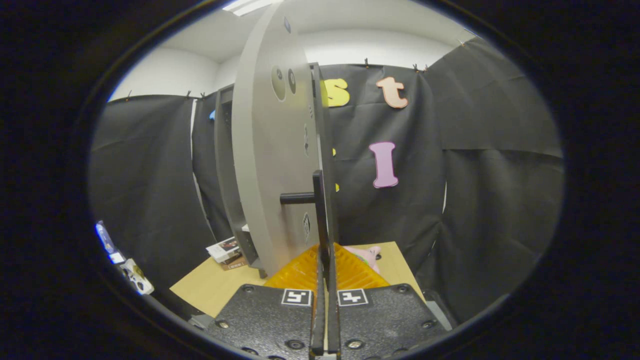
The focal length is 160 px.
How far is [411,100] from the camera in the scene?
0.767 meters

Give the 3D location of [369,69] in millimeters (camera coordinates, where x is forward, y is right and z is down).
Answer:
(779, 296, -858)

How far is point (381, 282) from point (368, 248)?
0.880 metres

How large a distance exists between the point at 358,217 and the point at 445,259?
2.459ft

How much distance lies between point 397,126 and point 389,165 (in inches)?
10.70

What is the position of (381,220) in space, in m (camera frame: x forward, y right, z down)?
(0.936, 0.355, 0.273)

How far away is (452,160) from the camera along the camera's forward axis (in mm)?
723

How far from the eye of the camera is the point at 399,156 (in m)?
0.852

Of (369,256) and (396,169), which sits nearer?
(369,256)

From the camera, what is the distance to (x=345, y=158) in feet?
2.930

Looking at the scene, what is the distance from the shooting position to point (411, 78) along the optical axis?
733 mm

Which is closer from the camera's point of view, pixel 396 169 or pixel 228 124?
pixel 228 124

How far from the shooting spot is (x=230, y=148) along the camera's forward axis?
516mm

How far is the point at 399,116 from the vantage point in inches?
31.77

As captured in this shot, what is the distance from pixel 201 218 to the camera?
36.54 inches

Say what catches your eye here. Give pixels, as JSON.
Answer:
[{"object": "thin black bar handle", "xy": [320, 210]}, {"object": "shoe cabinet", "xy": [267, 165]}]

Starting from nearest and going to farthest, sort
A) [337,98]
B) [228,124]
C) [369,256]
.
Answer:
[228,124] → [369,256] → [337,98]

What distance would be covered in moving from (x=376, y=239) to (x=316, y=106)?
95.3 centimetres
